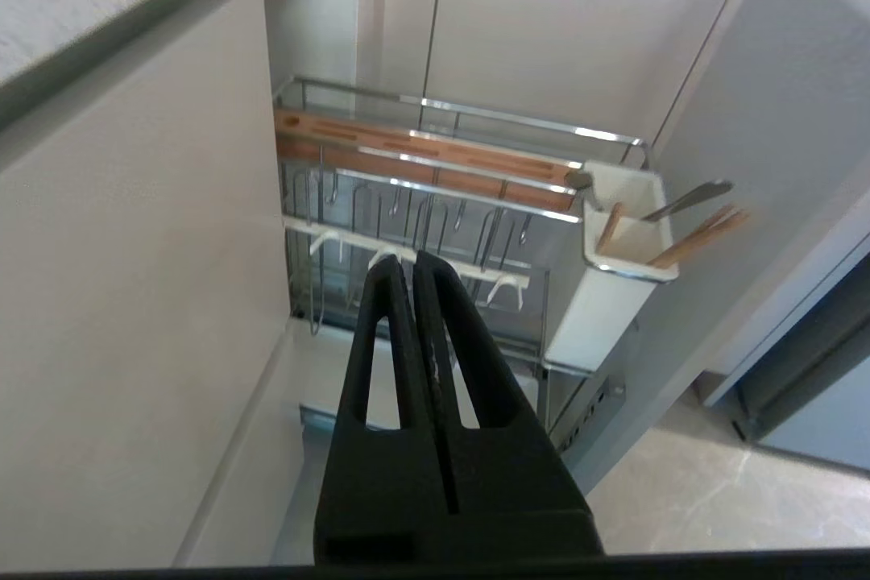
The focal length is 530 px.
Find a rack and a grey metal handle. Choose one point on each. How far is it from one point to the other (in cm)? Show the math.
Rack: at (444, 194), depth ≈ 57.9 cm
Grey metal handle: at (687, 198), depth ≈ 45.5 cm
Offset in the image plane ≈ 19.6 cm
Depth offset = 57.9 - 45.5 = 12.4 cm
Total distance = sqrt(offset in the image plane^2 + depth offset^2) = sqrt(19.6^2 + 12.4^2) = 23.2 cm
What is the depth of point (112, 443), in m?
0.274
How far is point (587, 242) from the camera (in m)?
0.467
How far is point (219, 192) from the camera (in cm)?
33.5
